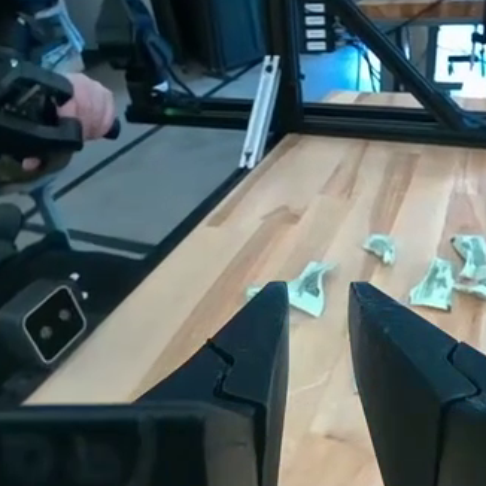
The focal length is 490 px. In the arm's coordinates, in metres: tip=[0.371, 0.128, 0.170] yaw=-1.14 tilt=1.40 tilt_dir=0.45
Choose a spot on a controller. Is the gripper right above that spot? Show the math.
Controller: at (3, 124)
Going straight down, the gripper lands: below the picture
Error right in the picture ≈ -0.224 m
Error up in the picture ≈ 0.267 m
Picture right, in the arm's axes = (cos(yaw), sin(yaw)) = (cos(-1.14), sin(-1.14)) = (0.418, -0.909)
Picture up, in the arm's axes = (-sin(yaw), cos(yaw)) = (0.909, 0.418)
Move = error right × picture right + error up × picture up = -0.224 × (0.418, -0.909) + 0.267 × (0.909, 0.418) = (0.149, 0.315) m
Goal = tip + move = (0.371, 0.128) + (0.149, 0.315) = (0.520, 0.443) m
Length of the move = √(0.149² + 0.315²) = 0.348 m
Lined up (within 0.02 m)? 0.348 ≥ 0.02, so no
